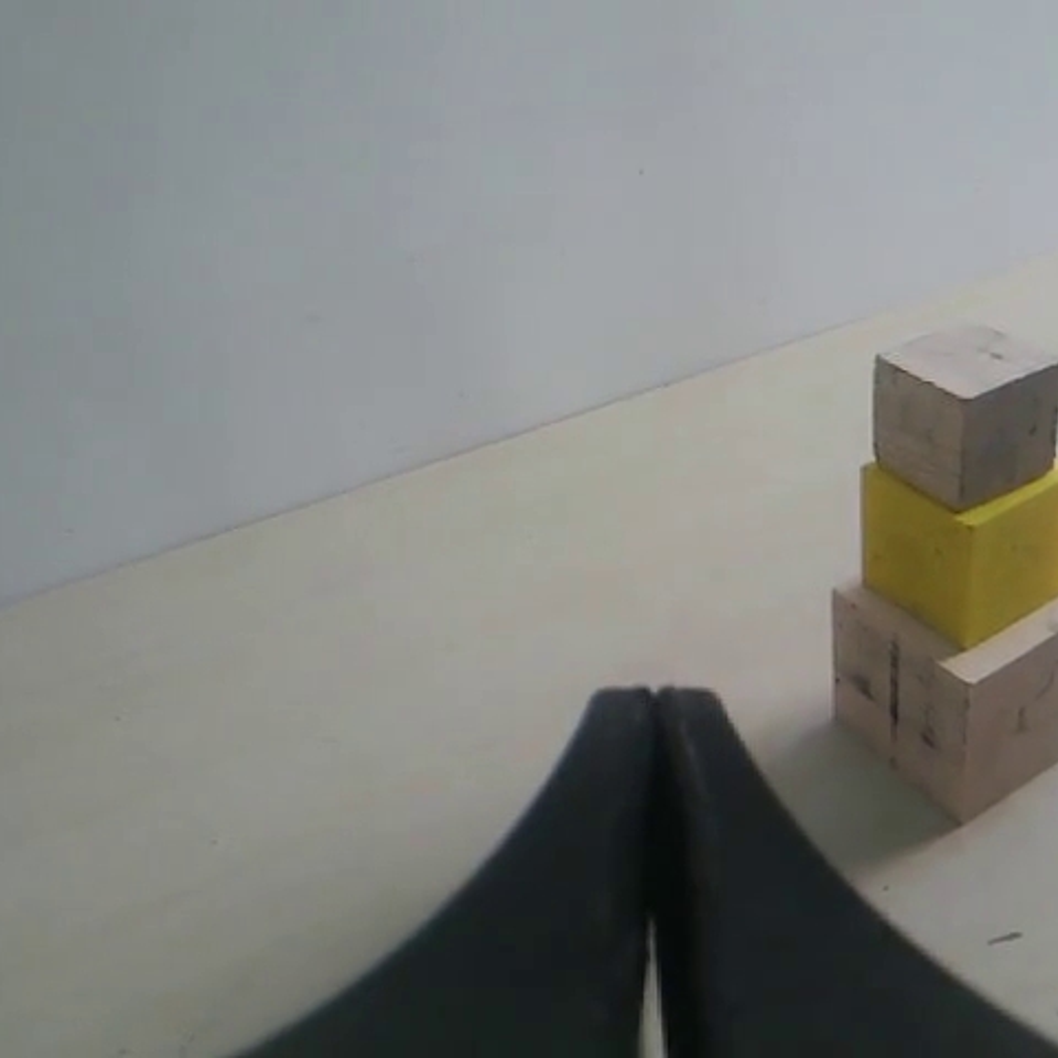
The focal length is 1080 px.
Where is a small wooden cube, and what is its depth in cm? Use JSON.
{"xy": [968, 397], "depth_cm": 38.2}
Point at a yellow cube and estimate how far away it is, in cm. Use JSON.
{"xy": [973, 571], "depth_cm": 41.2}
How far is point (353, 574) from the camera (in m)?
0.651
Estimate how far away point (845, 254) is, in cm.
85.0
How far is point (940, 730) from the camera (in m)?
0.444
